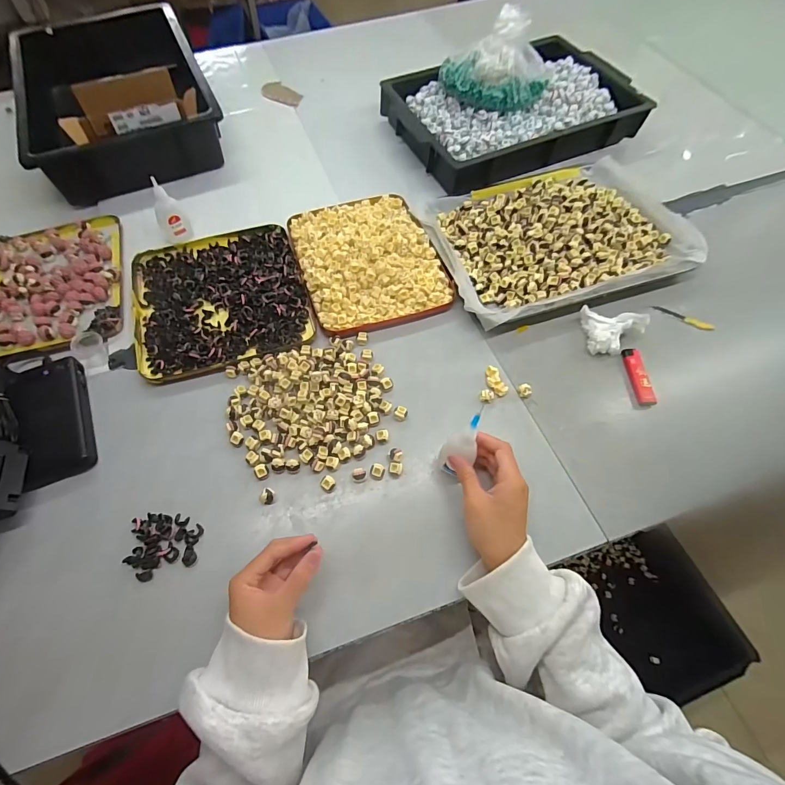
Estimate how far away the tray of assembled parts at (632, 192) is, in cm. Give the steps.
Edges: (458, 296), (695, 226)
Physical span: about 37.1 cm
Span in the image = sqrt((695 - 458)^2 + (296 - 226)^2) = 247 px
Focal length: about 370 px
Depth = focal length * physical span / span in the image = 370 * 37.1 / 247 = 55.6 cm
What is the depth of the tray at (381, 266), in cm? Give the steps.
Edges: (304, 284), (434, 248)
Physical span: about 19.9 cm
Span in the image = sqrt((434 - 304)^2 + (284 - 248)^2) = 135 px
Depth = focal length * physical span / span in the image = 370 * 19.9 / 135 = 54.5 cm
